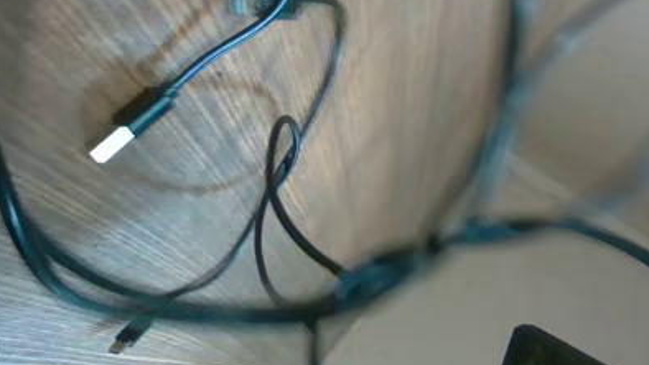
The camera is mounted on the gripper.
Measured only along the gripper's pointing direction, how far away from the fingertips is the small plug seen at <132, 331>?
5.2in
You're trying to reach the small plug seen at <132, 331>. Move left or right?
left
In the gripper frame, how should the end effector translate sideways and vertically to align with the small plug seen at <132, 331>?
2.4in left and 4.9in down
